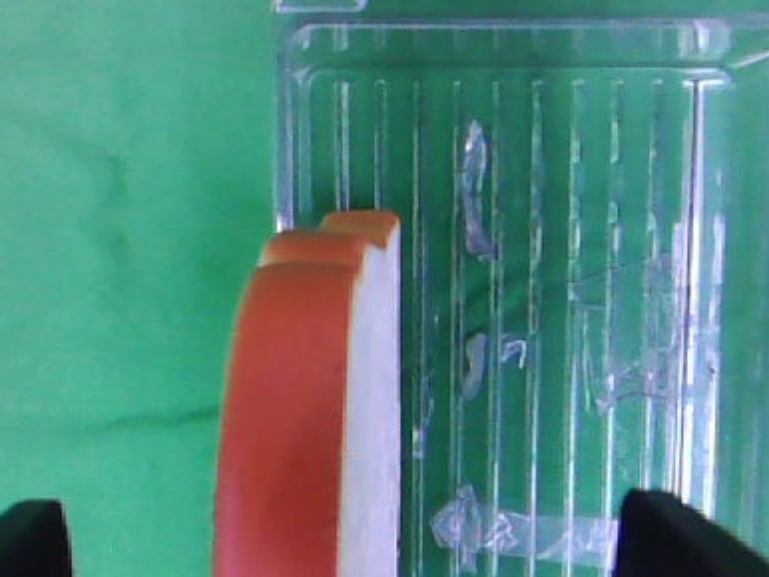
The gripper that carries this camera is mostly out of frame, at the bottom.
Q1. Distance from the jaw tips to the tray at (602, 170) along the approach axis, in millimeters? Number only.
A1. 170

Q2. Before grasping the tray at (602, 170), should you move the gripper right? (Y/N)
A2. Y

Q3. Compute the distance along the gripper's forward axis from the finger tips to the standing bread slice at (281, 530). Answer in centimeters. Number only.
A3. 2.2

